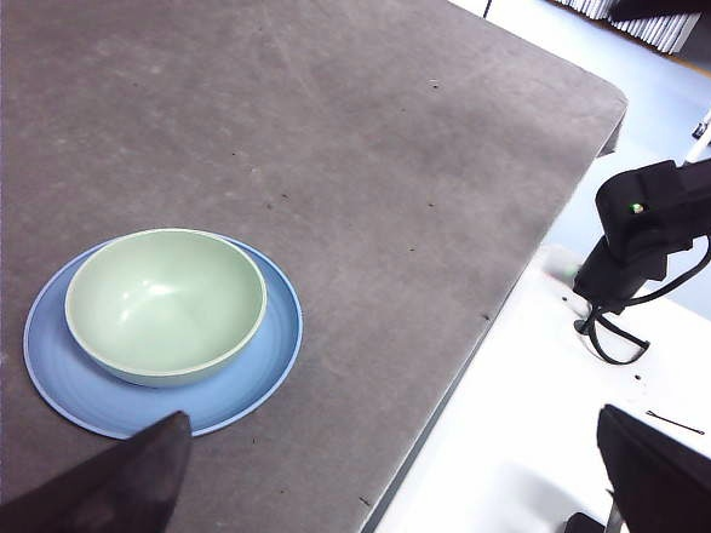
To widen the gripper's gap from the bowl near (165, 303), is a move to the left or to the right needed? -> Right
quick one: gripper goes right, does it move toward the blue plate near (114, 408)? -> No
